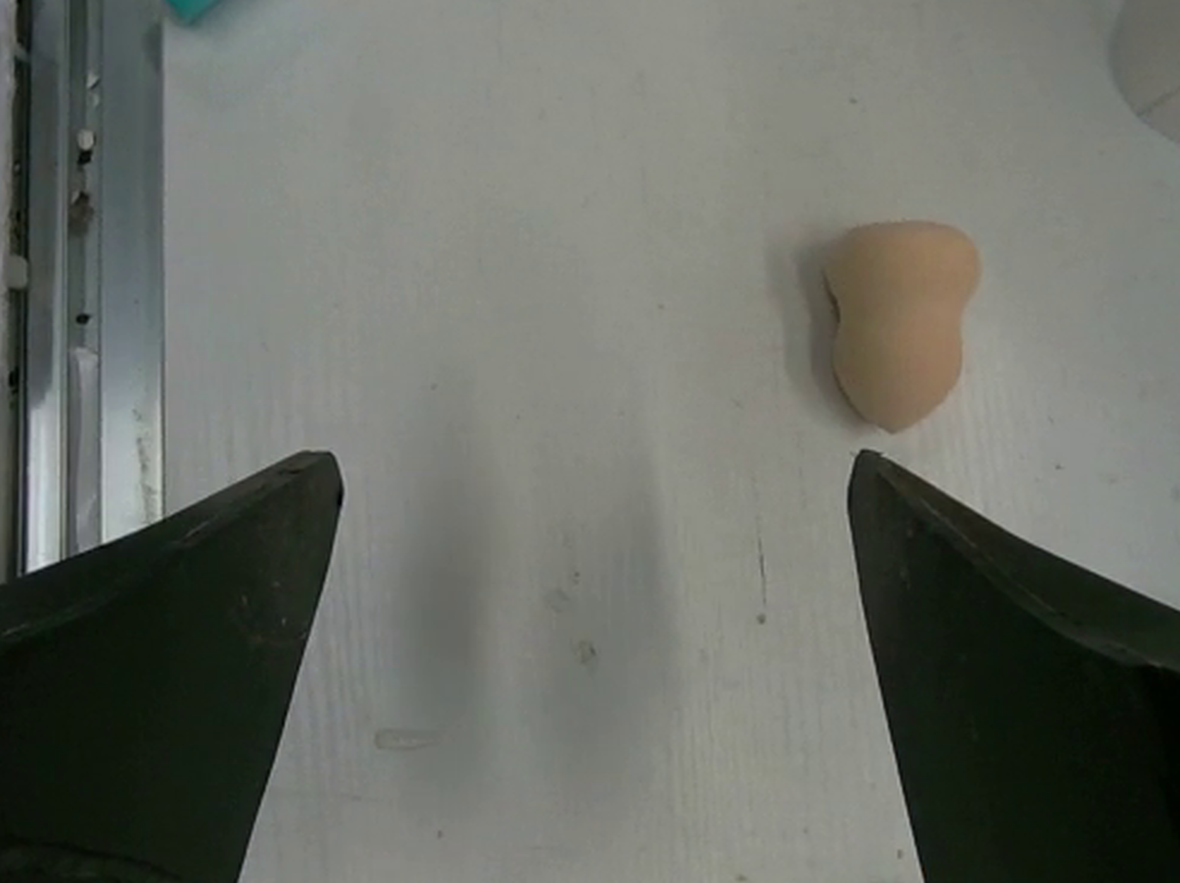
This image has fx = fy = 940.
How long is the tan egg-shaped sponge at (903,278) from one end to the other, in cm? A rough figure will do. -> 5
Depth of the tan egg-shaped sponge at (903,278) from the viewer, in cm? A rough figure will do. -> 24
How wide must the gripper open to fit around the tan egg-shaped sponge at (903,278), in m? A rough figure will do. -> 0.03
